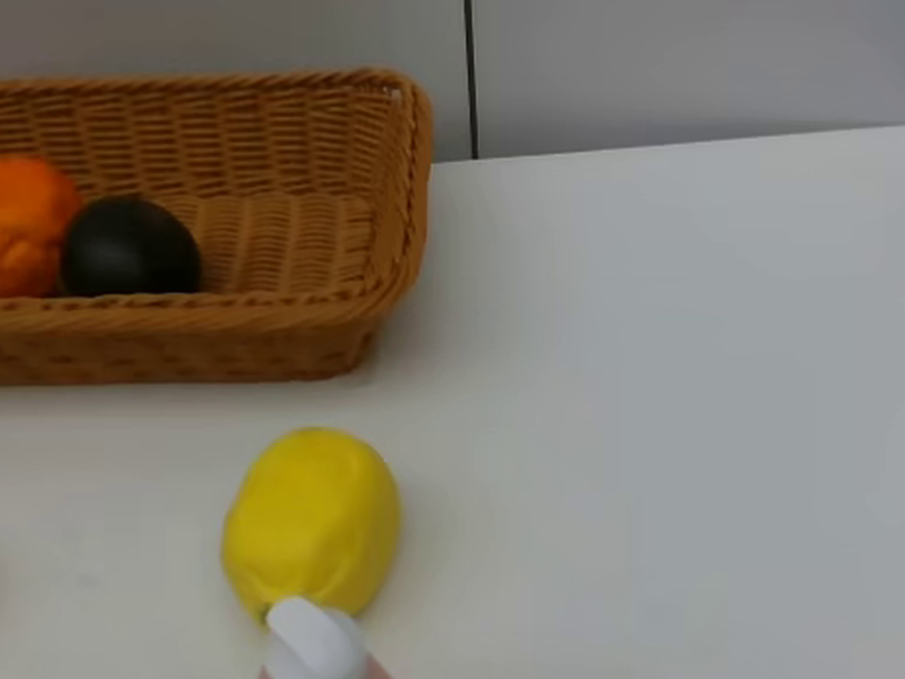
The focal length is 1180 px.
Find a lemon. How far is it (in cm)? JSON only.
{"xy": [311, 531], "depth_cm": 43.5}
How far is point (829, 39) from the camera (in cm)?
64.8
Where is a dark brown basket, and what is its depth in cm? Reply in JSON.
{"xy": [293, 174], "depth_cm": 65.2}
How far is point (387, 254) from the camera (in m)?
0.53
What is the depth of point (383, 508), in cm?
46.2
